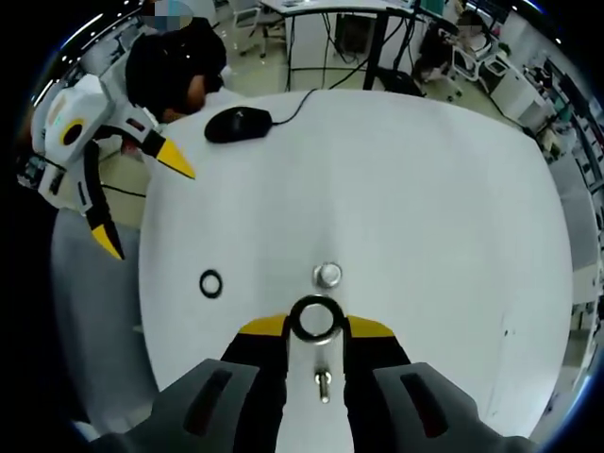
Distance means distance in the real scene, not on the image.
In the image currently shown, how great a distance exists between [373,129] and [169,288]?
0.378m

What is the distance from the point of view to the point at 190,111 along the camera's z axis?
0.613 meters

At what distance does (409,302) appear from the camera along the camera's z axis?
0.208 meters

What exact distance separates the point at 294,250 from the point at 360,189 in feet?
0.372

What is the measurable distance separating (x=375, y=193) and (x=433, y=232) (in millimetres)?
96

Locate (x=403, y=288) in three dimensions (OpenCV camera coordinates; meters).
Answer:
(0.112, 0.069, 0.213)

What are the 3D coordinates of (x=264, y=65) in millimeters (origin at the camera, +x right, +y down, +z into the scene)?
(-437, -1613, 1428)

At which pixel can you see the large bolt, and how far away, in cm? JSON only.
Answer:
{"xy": [327, 274], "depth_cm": 15.5}

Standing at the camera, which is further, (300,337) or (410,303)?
(410,303)

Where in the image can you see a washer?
(293, 320)

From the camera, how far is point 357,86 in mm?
1284

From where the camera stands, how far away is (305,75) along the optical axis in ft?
4.405

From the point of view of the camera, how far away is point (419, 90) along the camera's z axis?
1203 millimetres

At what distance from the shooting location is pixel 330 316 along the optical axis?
0.680 ft

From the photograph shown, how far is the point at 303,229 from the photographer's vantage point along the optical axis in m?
0.234

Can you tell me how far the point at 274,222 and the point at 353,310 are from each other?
0.138 metres

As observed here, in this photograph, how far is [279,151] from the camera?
0.263 meters

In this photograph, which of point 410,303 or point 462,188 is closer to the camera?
point 410,303
